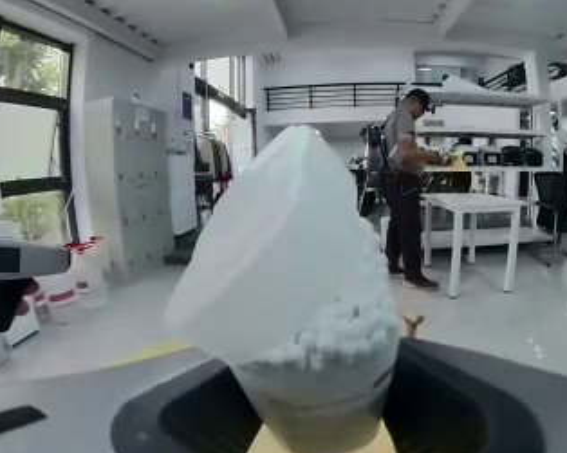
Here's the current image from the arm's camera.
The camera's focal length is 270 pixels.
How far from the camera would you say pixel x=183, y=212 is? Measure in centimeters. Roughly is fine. 374 centimeters.
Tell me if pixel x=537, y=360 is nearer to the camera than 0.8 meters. No.
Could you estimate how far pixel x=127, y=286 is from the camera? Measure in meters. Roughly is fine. 2.66 meters.
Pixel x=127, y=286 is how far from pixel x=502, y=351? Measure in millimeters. 3203 millimeters.
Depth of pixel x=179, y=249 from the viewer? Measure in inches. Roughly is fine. 139 inches.
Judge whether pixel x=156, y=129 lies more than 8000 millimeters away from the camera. No.
